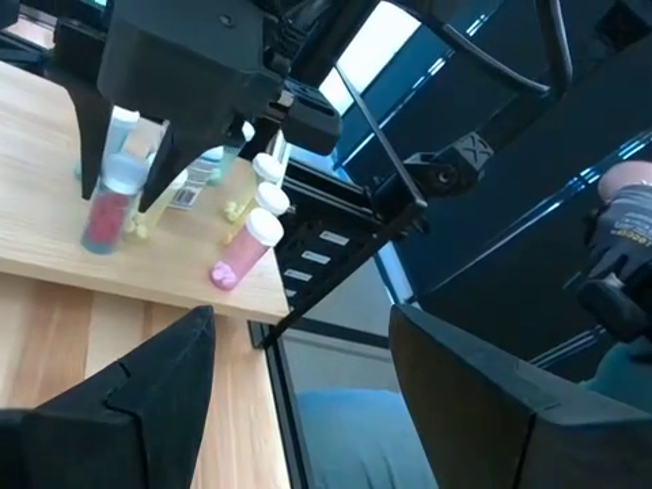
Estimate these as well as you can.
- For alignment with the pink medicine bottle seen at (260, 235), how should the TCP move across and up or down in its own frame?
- left 12 mm, down 33 mm
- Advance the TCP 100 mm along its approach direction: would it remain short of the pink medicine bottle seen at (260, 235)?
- yes
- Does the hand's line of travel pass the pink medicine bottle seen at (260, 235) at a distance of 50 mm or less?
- yes
